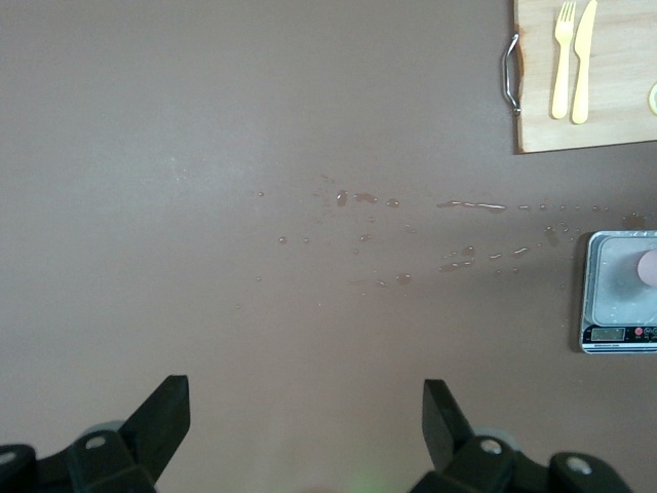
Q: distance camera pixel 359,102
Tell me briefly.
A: The camera is separated from pixel 359,102 by 605 millimeters.
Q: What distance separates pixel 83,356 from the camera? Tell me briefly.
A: From the lens, pixel 83,356 is about 660 millimeters away.
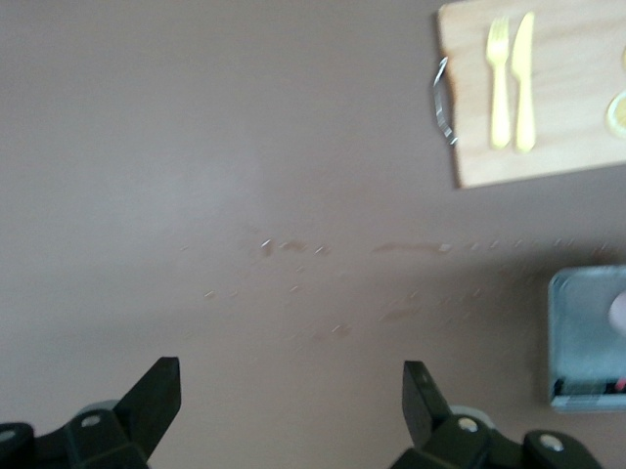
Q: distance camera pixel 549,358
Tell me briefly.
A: The camera is separated from pixel 549,358 by 527 millimeters.
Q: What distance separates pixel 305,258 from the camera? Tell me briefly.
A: From the lens, pixel 305,258 is about 553 millimeters away.
